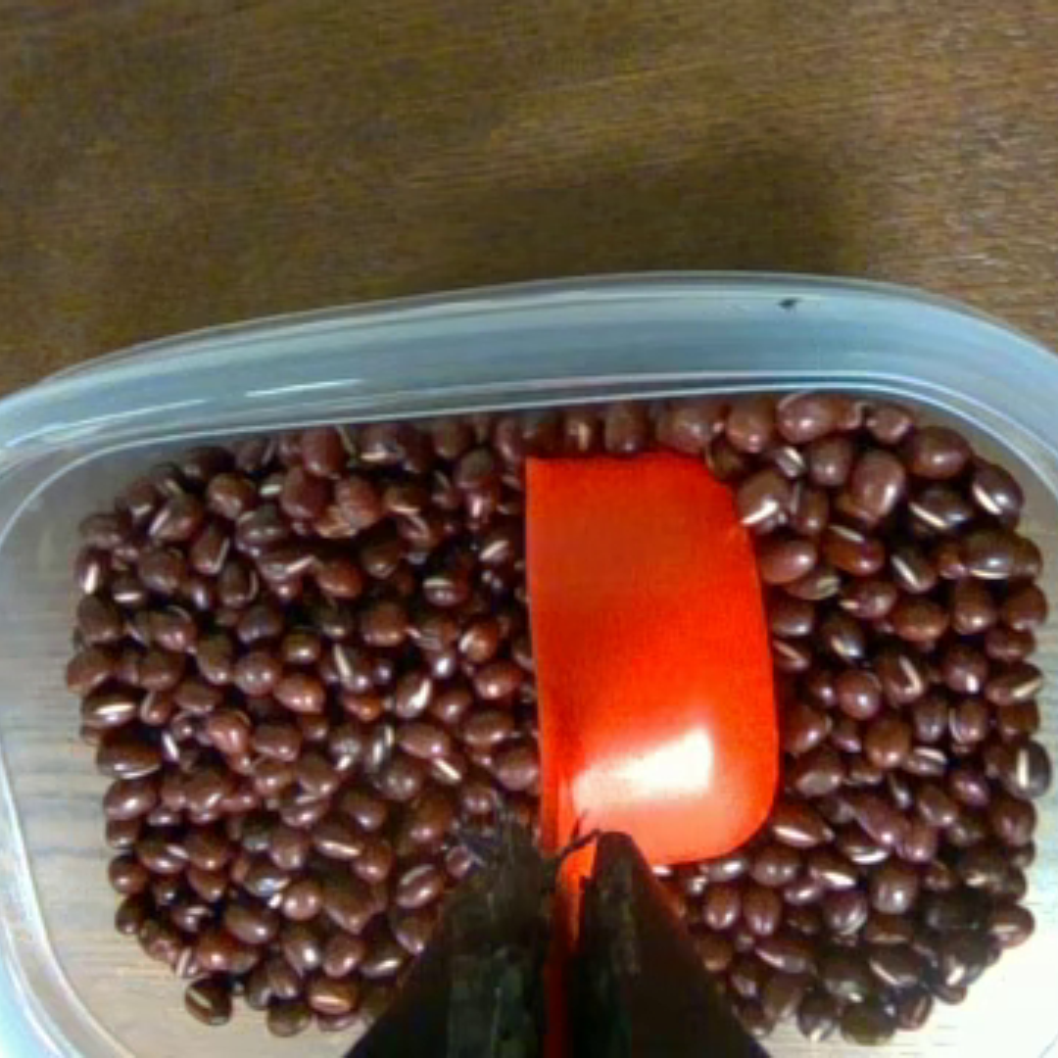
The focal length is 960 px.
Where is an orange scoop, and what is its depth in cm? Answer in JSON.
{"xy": [653, 662], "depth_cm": 11.4}
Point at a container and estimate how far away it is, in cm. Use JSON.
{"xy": [633, 336], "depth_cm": 10.0}
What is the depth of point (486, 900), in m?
0.076
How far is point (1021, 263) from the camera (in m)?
0.158
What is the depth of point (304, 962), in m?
0.144
